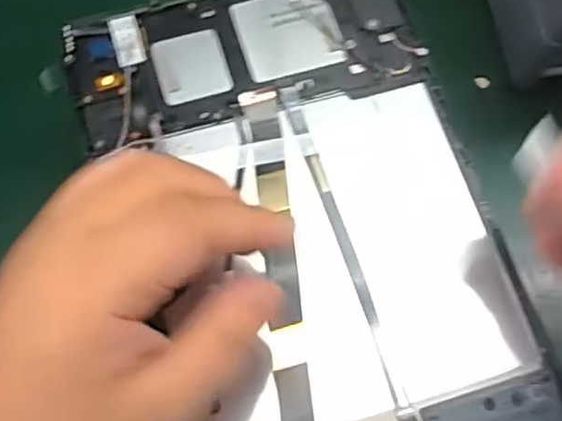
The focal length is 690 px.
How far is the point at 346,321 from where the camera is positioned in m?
0.257

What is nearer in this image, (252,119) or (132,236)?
(132,236)

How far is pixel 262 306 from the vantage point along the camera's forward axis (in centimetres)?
20.2

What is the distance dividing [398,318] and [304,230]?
0.051m

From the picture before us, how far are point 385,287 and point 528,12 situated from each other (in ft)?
0.582

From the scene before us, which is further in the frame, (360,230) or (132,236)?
(360,230)

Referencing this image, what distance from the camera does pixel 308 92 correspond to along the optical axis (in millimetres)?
292

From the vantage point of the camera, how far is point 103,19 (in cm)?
30.5

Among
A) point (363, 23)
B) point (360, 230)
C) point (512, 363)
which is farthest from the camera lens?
point (363, 23)

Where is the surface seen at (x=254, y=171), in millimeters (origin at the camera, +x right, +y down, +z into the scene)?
(-10, -15, 279)

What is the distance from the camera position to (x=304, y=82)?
0.962ft

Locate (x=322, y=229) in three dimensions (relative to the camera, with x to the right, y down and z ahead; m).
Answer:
(0.017, 0.008, 0.271)

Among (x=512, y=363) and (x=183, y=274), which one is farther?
(x=512, y=363)

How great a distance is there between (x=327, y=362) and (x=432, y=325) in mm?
42

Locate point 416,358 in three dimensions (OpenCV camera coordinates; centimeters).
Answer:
(5.1, 5.6, 25.1)

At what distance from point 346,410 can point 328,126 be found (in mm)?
116

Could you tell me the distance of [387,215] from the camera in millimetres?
275

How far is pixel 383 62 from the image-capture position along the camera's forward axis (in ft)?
0.969

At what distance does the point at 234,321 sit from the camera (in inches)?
7.74

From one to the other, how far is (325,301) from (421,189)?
0.204 ft

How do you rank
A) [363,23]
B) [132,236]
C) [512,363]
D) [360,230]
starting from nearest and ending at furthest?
[132,236], [512,363], [360,230], [363,23]

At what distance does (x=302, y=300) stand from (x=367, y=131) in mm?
78

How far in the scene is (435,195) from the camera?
0.278 m
